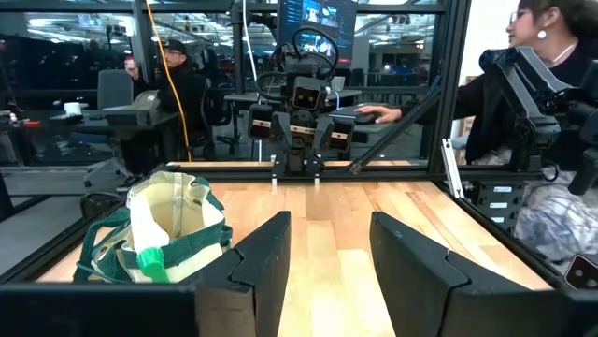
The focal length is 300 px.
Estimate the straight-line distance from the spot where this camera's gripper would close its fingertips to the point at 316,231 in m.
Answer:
0.452

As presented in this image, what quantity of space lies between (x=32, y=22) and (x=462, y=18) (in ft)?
13.653

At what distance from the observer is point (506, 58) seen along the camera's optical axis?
778 millimetres

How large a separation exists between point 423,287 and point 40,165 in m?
4.589

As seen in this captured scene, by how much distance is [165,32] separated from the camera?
10.084 feet

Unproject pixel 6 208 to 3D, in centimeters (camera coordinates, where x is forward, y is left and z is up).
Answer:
(239.9, 236.8, -29.4)

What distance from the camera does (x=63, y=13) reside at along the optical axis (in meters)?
3.092

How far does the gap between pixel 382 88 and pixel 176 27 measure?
2.366m

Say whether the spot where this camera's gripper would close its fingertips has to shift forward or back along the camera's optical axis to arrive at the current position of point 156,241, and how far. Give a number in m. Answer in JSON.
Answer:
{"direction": "forward", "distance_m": 0.109}

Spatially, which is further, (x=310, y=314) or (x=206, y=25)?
(x=206, y=25)

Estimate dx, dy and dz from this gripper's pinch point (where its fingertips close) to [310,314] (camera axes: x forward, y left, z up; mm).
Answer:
(258, -1, -155)

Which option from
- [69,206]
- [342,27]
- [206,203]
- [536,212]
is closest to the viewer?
[206,203]

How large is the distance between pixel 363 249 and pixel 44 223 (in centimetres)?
276.2

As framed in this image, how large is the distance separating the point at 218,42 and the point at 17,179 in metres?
2.567

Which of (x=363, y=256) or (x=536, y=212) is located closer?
(x=363, y=256)

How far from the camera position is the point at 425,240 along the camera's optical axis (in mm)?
81

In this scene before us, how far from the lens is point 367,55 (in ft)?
11.548

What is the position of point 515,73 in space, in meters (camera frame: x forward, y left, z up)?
(0.770, -0.550, 0.252)

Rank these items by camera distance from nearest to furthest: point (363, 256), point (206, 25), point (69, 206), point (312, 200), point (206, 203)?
point (206, 203) < point (363, 256) < point (312, 200) < point (69, 206) < point (206, 25)

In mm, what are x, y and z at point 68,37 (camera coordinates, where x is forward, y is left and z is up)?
(3161, 2464, 1410)

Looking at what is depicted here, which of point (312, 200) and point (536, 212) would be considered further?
point (536, 212)

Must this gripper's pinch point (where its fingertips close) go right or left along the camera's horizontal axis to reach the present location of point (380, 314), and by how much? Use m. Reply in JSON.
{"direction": "right", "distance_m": 0.087}

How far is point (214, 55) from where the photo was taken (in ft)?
10.104

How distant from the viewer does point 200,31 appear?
10.154ft

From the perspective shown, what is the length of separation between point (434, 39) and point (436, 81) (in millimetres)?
3273

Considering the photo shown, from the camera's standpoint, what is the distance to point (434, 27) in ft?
11.281

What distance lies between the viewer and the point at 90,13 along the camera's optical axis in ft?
10.214
